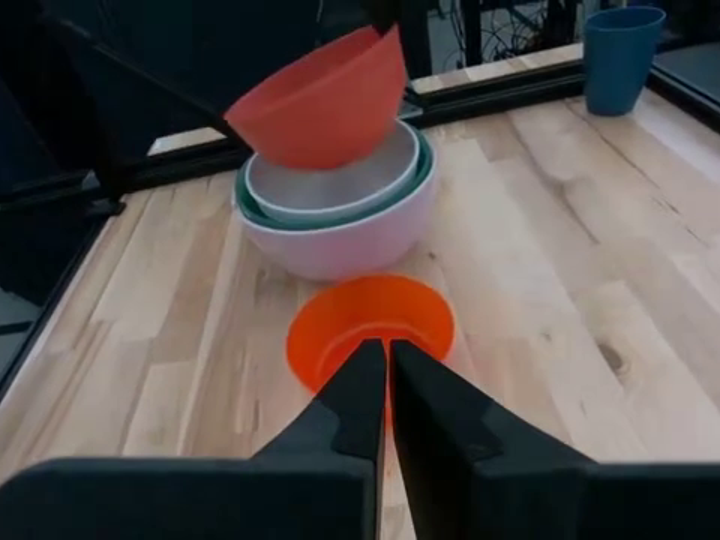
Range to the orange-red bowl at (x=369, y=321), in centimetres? 40.2 centimetres.
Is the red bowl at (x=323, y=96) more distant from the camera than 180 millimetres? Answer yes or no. Yes.
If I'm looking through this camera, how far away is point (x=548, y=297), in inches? 15.5 inches.
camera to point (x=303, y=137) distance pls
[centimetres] 34.6 centimetres.
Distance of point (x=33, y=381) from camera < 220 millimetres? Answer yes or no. No.
